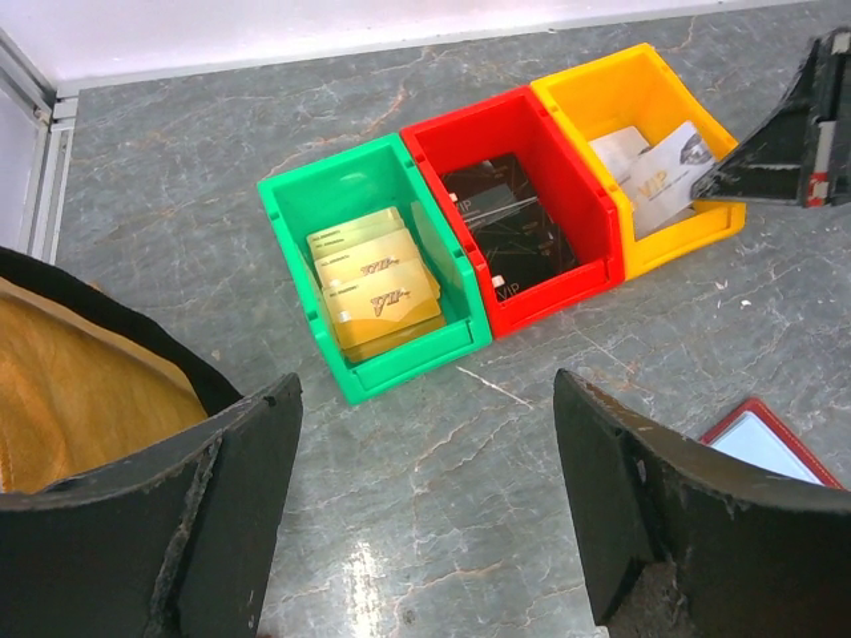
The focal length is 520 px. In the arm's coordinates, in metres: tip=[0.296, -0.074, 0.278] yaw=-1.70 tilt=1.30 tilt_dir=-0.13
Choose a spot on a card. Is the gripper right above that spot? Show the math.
Card: at (660, 180)
Spot straight below the gripper: (436, 495)
Offset right in the picture ~ 0.188 m
Offset up in the picture ~ 0.238 m
Picture right, in the arm's axes = (cos(yaw), sin(yaw)) = (cos(-1.70), sin(-1.70)) = (-0.129, -0.992)
Picture up, in the arm's axes = (-sin(yaw), cos(yaw)) = (0.992, -0.129)
Move = offset right * picture right + offset up * picture up = 0.188 * (-0.129, -0.992) + 0.238 * (0.992, -0.129) = (0.212, -0.217) m
Target = tip + move = (0.296, -0.074) + (0.212, -0.217) = (0.508, -0.291) m
Distance to move = sqrt(0.212**2 + (-0.217)**2) = 0.303 m
Lined up (within 0.02 m)? 0.303 >= 0.02, so no
